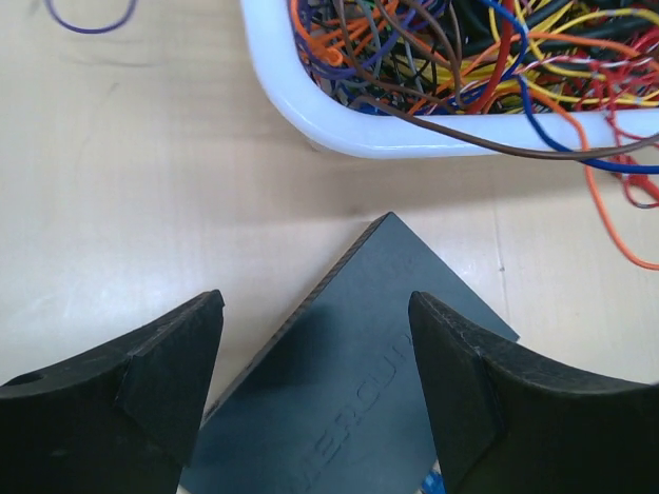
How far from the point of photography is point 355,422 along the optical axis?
0.187 metres

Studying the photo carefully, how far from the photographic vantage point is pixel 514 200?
260 millimetres

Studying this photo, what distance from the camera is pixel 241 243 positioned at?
0.213m

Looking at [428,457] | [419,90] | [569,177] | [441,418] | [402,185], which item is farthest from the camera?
[569,177]

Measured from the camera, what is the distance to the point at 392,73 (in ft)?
0.582

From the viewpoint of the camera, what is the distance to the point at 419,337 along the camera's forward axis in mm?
142

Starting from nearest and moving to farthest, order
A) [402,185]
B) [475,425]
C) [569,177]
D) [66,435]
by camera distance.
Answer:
[66,435]
[475,425]
[402,185]
[569,177]

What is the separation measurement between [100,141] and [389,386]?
18.4cm

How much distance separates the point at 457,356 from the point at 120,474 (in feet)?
0.249

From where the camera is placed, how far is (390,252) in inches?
8.03

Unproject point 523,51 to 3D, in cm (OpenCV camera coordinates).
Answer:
(7.1, -7.1, 14.9)

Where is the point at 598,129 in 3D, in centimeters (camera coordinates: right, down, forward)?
(9.7, -4.3, 14.8)

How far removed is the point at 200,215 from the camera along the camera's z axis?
21.0cm

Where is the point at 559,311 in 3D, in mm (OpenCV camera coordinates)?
(145, 41, 257)

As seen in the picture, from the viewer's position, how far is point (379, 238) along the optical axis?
203 mm

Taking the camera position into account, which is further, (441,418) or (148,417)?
(441,418)

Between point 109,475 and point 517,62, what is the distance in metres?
0.173

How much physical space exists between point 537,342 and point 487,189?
9.9 centimetres

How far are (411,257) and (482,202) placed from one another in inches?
3.08

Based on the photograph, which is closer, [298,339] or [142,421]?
[142,421]

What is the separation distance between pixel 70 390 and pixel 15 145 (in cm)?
18.0

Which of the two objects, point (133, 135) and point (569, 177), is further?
point (569, 177)

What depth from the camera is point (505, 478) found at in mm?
72
